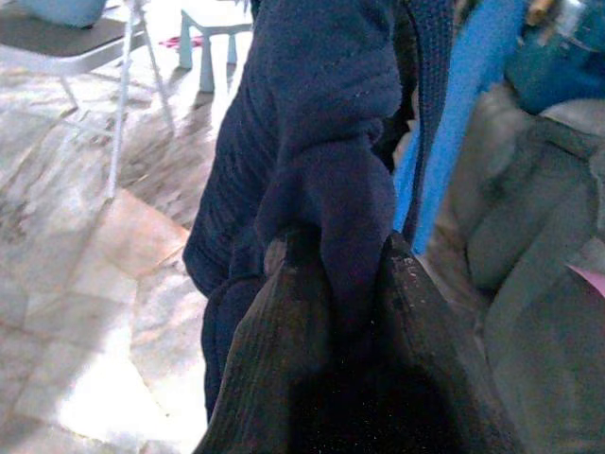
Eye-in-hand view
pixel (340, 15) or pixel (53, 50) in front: Pixel (340, 15)
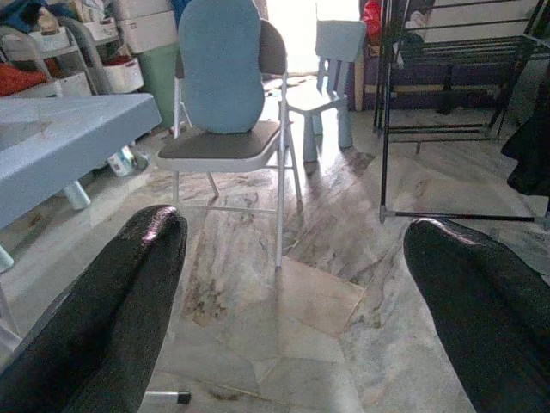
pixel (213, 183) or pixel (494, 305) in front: Pixel (494, 305)
